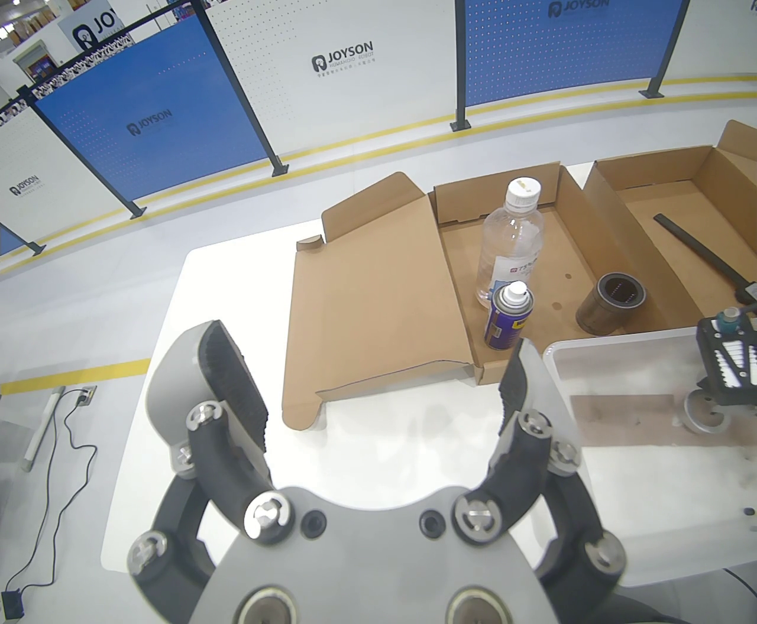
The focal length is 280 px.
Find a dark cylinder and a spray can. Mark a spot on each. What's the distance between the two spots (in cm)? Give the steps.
Dark cylinder: pixel (612, 301), depth ≈ 30.8 cm
Spray can: pixel (510, 315), depth ≈ 30.7 cm
Offset across the image ≈ 12.3 cm
Depth offset = 30.8 − 30.7 = 0.1 cm
Straight-line distance = √(offset across the image² + depth offset²) = √(12.3² + 0.1²) = 12.3 cm
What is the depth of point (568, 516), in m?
0.069
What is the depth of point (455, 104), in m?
2.037
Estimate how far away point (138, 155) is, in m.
2.178
